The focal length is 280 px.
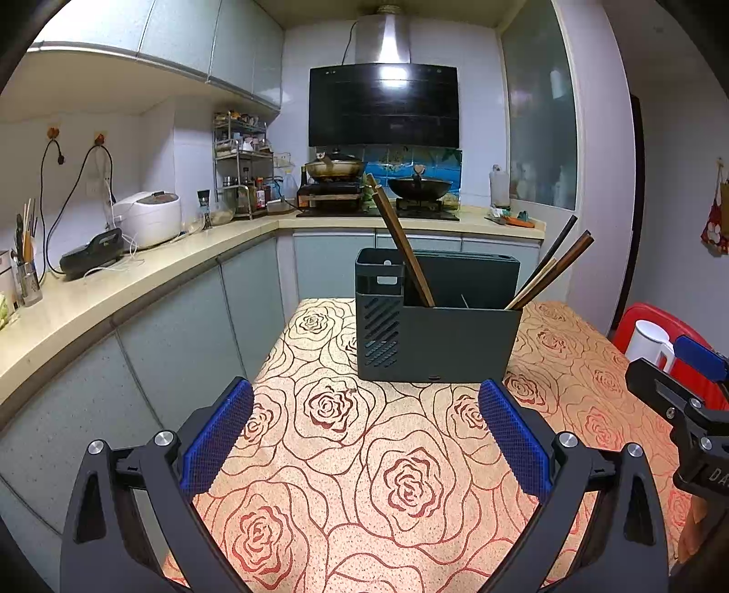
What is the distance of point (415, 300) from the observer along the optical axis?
13.03 inches

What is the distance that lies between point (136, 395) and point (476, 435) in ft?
2.166

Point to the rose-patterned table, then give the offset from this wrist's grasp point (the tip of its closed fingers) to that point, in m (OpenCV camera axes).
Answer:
(365, 456), offset (0.001, 0.124, 0.129)

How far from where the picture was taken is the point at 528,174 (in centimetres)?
117.1

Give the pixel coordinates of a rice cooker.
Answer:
(148,219)

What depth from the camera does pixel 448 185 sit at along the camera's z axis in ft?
4.065

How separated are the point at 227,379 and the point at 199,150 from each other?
41.89 inches

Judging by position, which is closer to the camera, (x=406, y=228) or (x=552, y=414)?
(x=552, y=414)

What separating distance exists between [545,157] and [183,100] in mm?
1669

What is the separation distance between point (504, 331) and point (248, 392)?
31.3cm

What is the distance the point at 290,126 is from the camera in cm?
147.9

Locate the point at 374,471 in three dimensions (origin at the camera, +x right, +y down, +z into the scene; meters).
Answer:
(0.010, 0.166, 0.241)

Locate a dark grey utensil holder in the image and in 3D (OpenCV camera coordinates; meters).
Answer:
(438,338), at (0.091, 0.043, 0.335)

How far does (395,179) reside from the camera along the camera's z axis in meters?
1.231

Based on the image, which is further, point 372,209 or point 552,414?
point 372,209

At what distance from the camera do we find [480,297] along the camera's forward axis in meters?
0.354

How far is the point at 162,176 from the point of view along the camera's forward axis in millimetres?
917

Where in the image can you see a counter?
[114,288]

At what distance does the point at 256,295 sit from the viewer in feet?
3.495

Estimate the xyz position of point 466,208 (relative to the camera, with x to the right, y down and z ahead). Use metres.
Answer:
(0.616, -0.568, 1.547)

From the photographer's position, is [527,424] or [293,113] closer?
[527,424]
